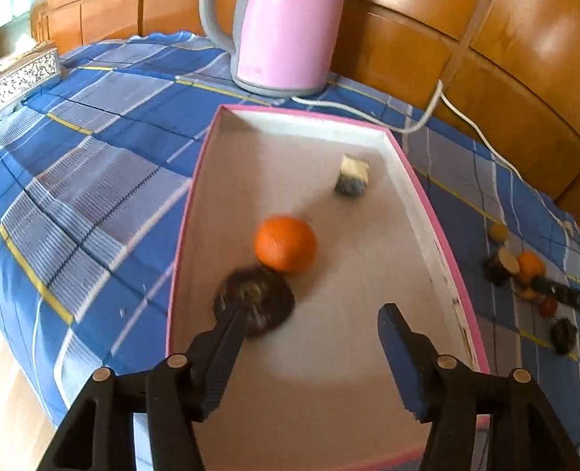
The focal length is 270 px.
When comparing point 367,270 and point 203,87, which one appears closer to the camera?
point 367,270

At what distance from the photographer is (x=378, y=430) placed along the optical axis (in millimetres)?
124

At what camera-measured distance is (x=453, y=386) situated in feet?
0.185

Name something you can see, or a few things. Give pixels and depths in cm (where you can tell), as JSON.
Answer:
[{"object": "pink-rimmed white box", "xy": [419, 192], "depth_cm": 21.9}, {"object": "silver patterned box", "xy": [21, 75]}, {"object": "pink kettle", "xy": [286, 11], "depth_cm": 24.0}, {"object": "cut dark-skinned chunk", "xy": [352, 175], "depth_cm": 21.3}, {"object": "dark round fruit", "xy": [254, 301], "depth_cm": 14.1}]

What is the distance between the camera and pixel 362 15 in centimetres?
34.7

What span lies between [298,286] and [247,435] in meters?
0.099

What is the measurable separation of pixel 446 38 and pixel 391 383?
1.663 feet

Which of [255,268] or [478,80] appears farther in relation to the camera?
[478,80]

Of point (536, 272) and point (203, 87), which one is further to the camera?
point (203, 87)

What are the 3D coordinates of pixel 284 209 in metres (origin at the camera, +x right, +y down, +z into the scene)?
(-0.004, -0.021, 0.213)

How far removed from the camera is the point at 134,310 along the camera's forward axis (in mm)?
144

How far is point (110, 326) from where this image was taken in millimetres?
135

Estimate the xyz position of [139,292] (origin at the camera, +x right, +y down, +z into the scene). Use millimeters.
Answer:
(-97, 36, 152)

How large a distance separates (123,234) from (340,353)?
17.1cm

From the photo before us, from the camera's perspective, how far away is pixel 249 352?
0.474ft

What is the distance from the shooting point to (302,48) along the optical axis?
28.2 centimetres

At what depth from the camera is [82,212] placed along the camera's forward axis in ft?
0.583

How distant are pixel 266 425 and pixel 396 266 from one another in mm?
146
